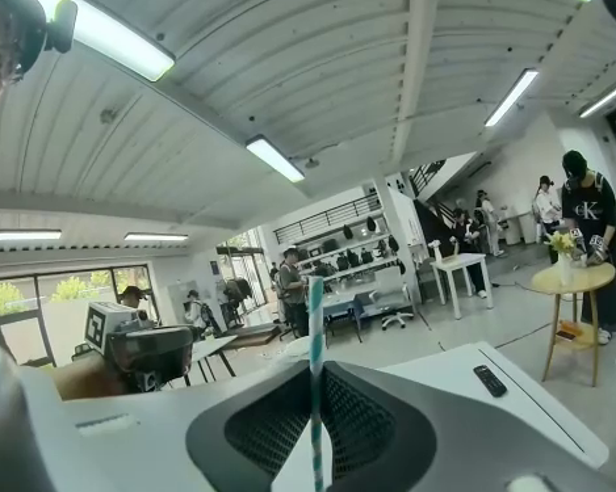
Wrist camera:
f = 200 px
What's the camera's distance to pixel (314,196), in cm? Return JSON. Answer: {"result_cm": 421.1}
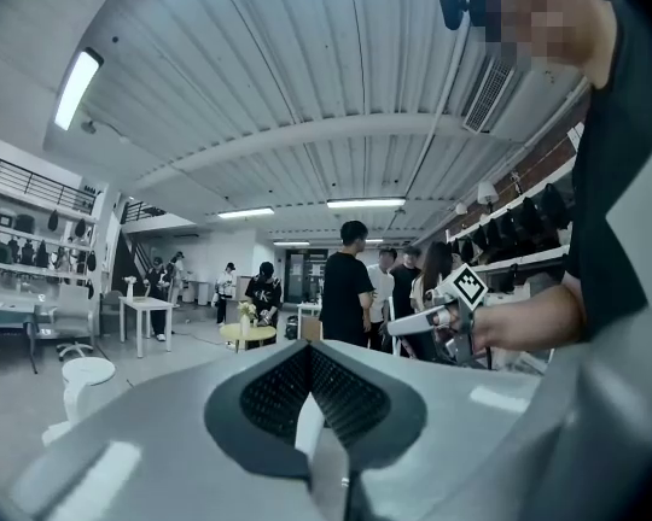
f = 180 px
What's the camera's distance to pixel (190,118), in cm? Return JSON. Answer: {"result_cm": 131.5}
